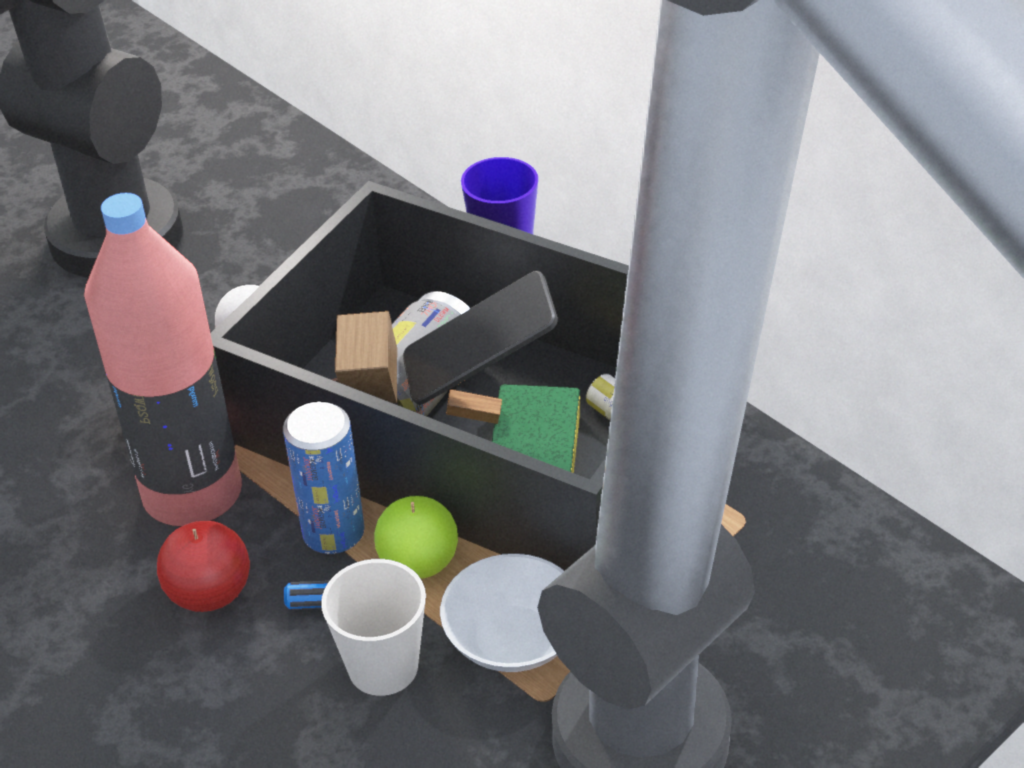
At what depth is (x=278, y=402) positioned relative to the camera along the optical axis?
136.5 cm

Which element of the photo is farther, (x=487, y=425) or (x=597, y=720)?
(x=487, y=425)

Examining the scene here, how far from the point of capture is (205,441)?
4.331ft

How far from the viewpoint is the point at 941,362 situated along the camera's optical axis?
164.3cm

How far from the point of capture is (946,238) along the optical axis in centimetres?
155.2

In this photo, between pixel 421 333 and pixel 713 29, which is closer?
pixel 713 29

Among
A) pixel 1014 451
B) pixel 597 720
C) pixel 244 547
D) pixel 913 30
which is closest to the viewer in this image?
pixel 913 30

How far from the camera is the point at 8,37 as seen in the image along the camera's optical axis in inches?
77.76

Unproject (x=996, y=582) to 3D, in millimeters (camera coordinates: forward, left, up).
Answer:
(1303, -396, -162)

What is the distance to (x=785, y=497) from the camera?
1378 millimetres

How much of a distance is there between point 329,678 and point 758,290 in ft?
1.87

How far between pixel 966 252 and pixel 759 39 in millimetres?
893

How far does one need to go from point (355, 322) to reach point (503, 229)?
0.19m

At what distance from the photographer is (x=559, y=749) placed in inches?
46.00

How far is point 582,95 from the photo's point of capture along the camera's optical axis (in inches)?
73.81

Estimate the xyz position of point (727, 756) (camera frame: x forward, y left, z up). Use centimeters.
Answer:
(118.6, -16.0, -27.7)

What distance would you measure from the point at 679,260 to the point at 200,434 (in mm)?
613

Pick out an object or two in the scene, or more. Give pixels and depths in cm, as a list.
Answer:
- can (324, 477): 127.6 cm
- bowl (500, 612): 128.9 cm
